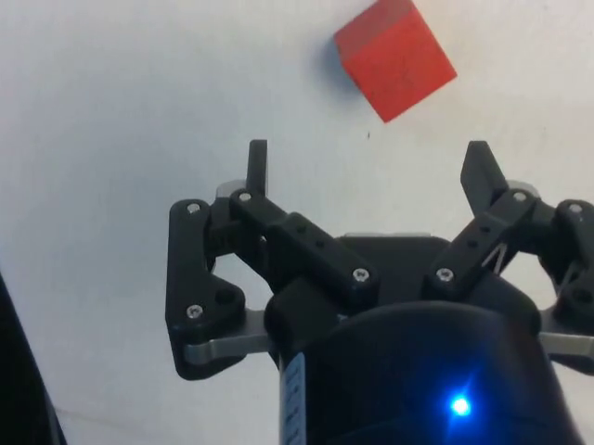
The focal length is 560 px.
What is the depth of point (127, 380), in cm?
56.8
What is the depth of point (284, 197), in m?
0.437
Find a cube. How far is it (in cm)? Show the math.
Location: (394, 57)
Endpoints: (354, 81), (430, 29)
Size in pixels = sqrt((430 - 354)^2 + (81 - 29)^2) = 92 px
Physical size: about 4.9 cm
Depth = focal length * physical size / size in pixels = 560 * 4.9 / 92 = 29.8 cm
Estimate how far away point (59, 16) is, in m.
0.352
